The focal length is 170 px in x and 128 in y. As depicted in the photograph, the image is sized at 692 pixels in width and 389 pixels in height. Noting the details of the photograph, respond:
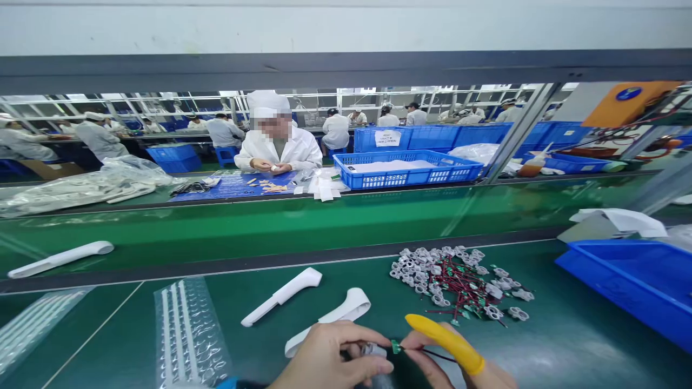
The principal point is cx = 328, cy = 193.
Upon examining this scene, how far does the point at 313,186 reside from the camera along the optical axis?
0.720m

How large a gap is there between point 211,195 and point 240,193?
12.2cm

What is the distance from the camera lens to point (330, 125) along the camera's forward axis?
2867mm

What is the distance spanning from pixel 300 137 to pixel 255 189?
1.577 feet

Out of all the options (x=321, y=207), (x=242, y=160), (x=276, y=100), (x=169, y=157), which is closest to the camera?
(x=321, y=207)

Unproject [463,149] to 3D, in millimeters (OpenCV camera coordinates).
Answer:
(676, -289, 836)

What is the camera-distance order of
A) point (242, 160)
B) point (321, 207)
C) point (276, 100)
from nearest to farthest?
point (321, 207)
point (276, 100)
point (242, 160)

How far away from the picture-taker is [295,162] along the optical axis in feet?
3.069

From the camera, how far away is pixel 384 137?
1.652 meters

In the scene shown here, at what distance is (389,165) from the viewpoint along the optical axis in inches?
36.98

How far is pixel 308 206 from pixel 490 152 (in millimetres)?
947

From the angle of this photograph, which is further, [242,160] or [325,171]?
[242,160]

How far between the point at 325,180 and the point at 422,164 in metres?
0.608

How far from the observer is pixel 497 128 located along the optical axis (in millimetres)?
1735

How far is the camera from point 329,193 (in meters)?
0.644

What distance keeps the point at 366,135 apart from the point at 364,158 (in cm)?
88.4

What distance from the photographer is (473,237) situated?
419 millimetres

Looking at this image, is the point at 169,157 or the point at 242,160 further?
the point at 169,157

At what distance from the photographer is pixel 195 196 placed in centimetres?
68.8

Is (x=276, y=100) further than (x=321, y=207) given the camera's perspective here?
Yes

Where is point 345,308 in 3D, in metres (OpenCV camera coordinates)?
(0.025, 0.239, 0.260)

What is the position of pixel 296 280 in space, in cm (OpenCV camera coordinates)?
(-5.7, 20.8, 29.6)

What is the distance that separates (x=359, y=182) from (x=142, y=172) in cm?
91.8
